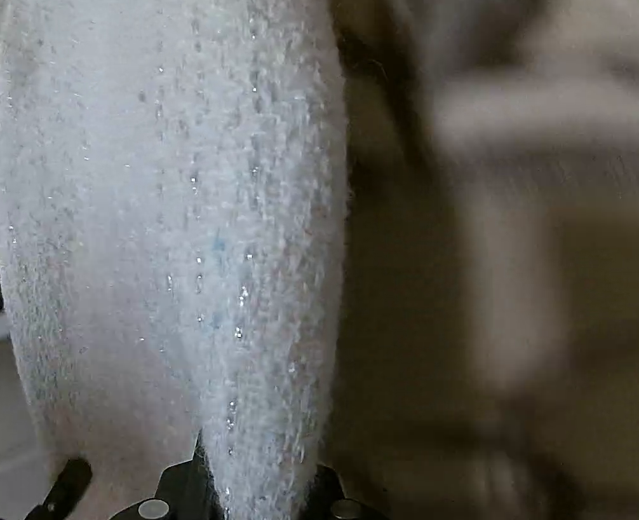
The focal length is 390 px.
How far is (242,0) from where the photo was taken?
0.204 ft

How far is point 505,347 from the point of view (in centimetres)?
8.8

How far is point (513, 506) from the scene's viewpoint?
0.088 metres

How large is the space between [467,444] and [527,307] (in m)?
0.044

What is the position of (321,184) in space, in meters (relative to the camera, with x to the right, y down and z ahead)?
(0.001, -0.013, 0.066)

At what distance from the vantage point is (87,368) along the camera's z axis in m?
0.153

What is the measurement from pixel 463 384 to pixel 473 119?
68mm

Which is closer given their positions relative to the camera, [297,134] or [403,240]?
[297,134]

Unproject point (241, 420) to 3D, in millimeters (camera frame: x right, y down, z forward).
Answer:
(-16, 32, 72)

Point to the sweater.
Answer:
(161, 187)

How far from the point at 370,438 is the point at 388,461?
0.40 inches

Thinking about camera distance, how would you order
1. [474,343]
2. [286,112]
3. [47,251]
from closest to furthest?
[286,112]
[474,343]
[47,251]

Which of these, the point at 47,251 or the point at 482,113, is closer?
the point at 482,113

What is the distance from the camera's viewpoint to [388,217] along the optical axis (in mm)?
101

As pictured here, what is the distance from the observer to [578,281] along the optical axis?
0.074m

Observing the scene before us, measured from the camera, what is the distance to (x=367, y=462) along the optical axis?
0.381 feet

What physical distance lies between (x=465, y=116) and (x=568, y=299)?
0.048 meters

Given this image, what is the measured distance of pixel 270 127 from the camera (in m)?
0.066
